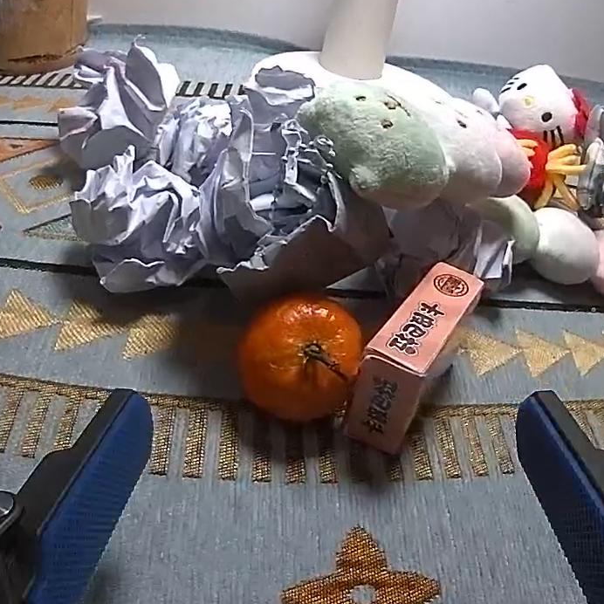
Trimming the image from the top edge downward, which of the green plush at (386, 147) or the orange at (298, 352) stays visible longer? Answer: the orange
Trimming the image upward from its lower edge, which of the green plush or the orange at (298, 352) is the first to be trimmed off? Answer: the orange
